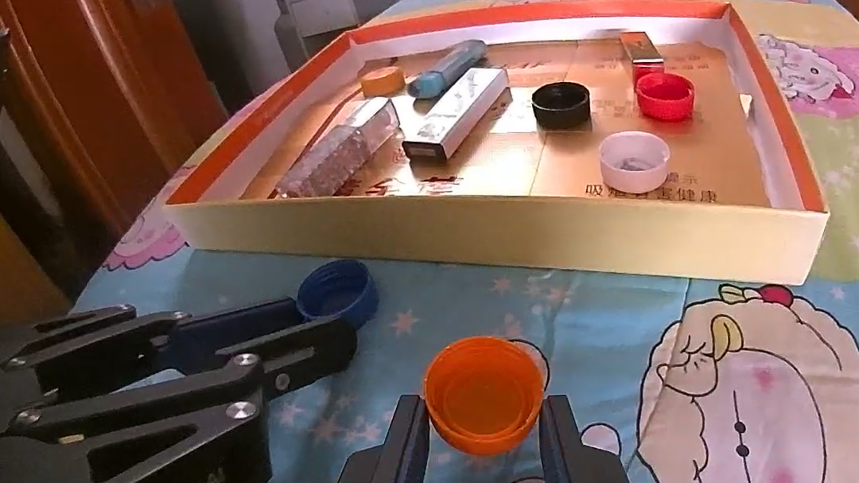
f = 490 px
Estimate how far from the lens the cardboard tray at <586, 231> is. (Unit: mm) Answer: Roughly 157 millimeters.
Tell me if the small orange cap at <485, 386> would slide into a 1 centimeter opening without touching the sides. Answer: no
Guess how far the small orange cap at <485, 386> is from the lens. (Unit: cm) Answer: About 12.2 centimeters from the camera.
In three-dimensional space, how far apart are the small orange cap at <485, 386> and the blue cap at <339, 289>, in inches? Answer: Looks like 3.5 inches.
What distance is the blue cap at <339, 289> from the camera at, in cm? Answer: It's roughly 18.5 centimeters from the lens.
